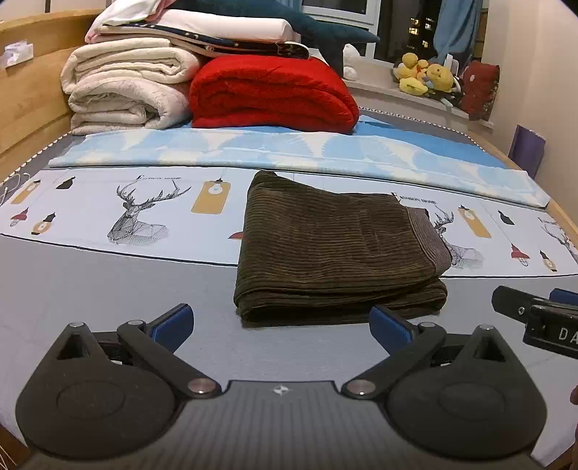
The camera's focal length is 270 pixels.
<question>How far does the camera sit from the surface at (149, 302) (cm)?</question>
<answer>32.2</answer>
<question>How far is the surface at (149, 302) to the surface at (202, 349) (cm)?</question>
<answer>10.4</answer>
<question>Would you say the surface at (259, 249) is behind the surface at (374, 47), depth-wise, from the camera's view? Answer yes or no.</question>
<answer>no</answer>
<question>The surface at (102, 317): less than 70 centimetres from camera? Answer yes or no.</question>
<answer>yes</answer>
